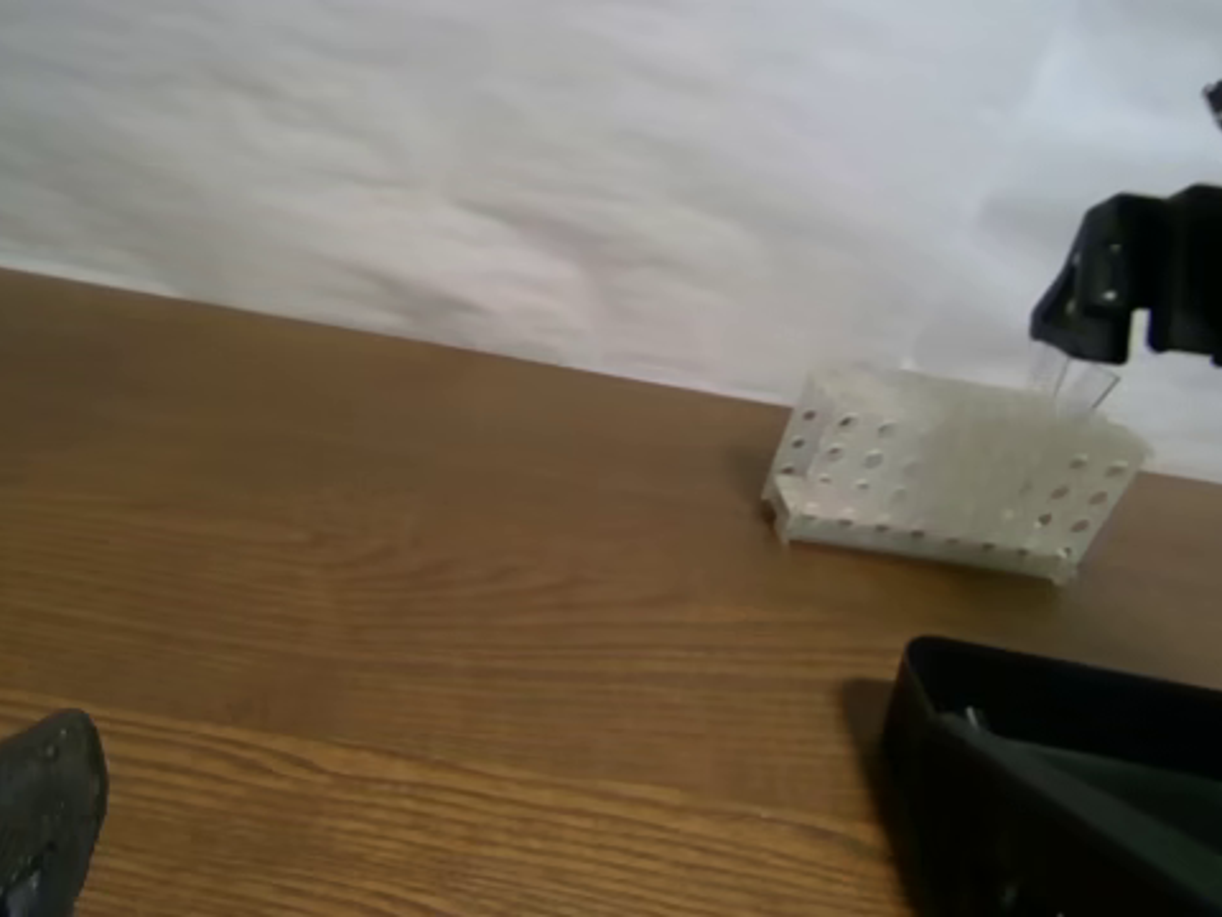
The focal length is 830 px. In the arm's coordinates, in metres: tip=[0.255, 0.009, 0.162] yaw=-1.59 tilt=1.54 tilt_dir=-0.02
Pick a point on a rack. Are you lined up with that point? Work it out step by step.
Rack: pixel (945, 472)
Going straight down, the gripper lands: below the picture
Error right in the picture ≈ 0.248 m
Error up in the picture ≈ 0.349 m
Picture right, in the arm's axes = (cos(yaw), sin(yaw)) = (cos(-1.59), sin(-1.59)) = (-0.019, -1.000)
Picture up, in the arm's axes = (-sin(yaw), cos(yaw)) = (1.000, -0.019)
Move = error right × picture right + error up × picture up = 0.248 × (-0.019, -1.000) + 0.349 × (1.000, -0.019) = (0.344, -0.255) m
Target = tip + move = (0.255, 0.009) + (0.344, -0.255) = (0.599, -0.246) m
Distance to move = √(0.344² + (-0.255)²) = 0.428 m
Lined up (within 0.02 m)? 0.428 ≥ 0.02, so no
